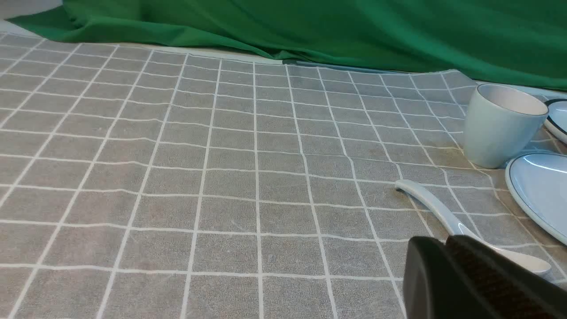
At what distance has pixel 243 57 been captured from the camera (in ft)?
1.904

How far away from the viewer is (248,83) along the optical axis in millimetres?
516

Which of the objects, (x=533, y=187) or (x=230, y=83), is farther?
(x=230, y=83)

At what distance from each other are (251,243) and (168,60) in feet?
1.102

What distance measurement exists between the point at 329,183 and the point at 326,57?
295 mm

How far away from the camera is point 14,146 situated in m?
0.346

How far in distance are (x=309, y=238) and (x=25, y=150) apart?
0.252 meters

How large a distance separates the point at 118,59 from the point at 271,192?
12.20 inches

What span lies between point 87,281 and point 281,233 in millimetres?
135

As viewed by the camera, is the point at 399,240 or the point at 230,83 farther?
the point at 230,83

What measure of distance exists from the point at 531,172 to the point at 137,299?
1.285 ft

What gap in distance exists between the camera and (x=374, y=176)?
390 millimetres

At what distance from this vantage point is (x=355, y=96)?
0.535m

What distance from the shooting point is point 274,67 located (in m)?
0.571

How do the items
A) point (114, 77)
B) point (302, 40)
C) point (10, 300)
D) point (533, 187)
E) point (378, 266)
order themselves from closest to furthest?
point (10, 300)
point (378, 266)
point (533, 187)
point (114, 77)
point (302, 40)

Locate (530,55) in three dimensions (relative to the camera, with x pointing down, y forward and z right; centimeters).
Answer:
(-17.6, 64.9, 39.7)

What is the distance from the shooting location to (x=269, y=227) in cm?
31.2

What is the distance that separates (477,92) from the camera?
41.5 centimetres

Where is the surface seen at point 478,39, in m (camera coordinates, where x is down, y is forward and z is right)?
(-0.195, 0.627, 0.302)

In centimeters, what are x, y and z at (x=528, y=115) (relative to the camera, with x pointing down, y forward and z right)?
(-4.7, 38.6, 23.4)

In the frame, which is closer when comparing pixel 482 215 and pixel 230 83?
pixel 482 215

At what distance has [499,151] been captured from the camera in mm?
421

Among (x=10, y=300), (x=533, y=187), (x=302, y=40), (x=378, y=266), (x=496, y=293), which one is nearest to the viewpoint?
(x=496, y=293)
